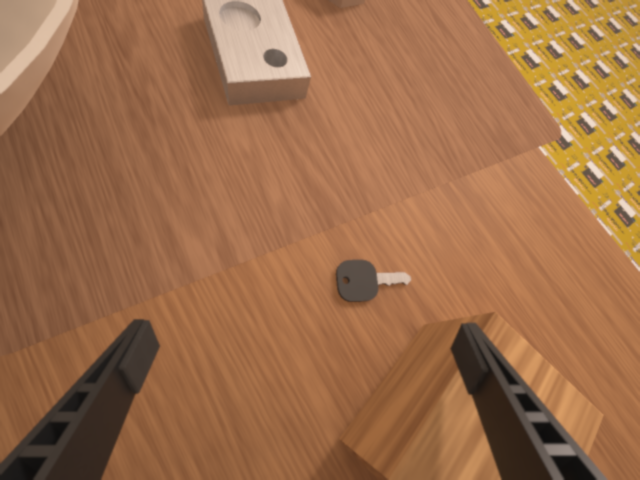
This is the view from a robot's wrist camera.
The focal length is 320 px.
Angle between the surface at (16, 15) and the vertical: 44°
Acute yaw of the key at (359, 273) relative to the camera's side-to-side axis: 5°
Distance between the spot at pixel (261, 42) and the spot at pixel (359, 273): 0.14 m
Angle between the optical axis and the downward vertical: 24°
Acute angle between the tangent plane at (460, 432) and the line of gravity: 90°
